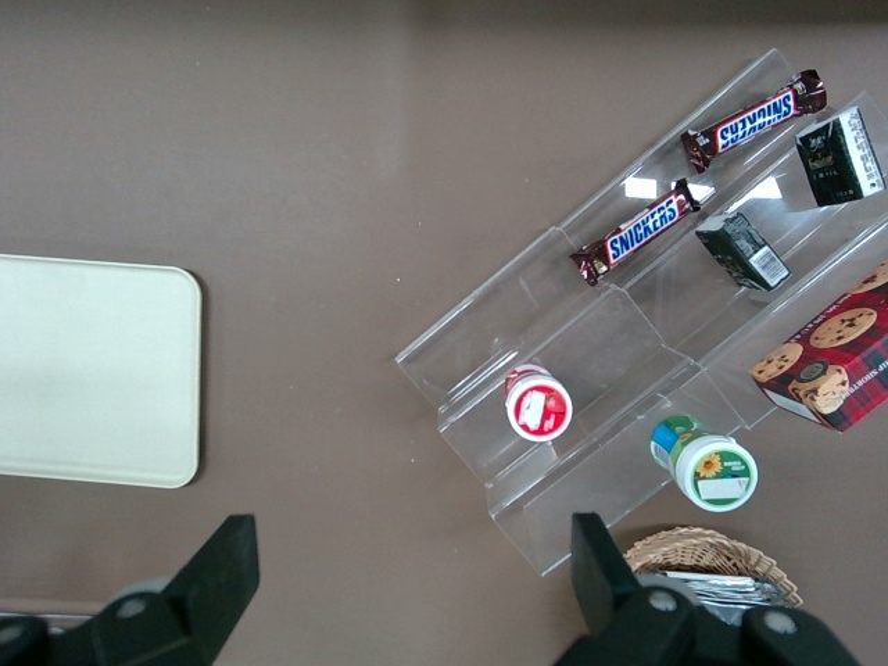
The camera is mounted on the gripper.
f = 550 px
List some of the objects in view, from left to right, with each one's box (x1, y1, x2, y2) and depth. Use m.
- white red-labeled jar: [505, 364, 573, 443]; 0.407 m
- chocolate candy bar: [570, 179, 699, 286]; 0.522 m
- round wicker basket: [624, 527, 802, 606]; 0.596 m
- white green-labeled jar: [651, 413, 758, 512]; 0.370 m
- chocolate candy bar: [695, 212, 791, 291]; 0.482 m

